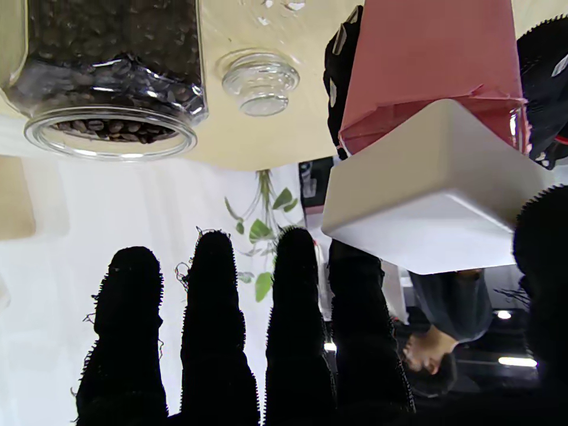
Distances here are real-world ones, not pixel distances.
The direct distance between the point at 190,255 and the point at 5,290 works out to 348 mm.
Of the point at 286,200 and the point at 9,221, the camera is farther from the point at 286,200.
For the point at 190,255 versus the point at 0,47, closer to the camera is the point at 0,47.
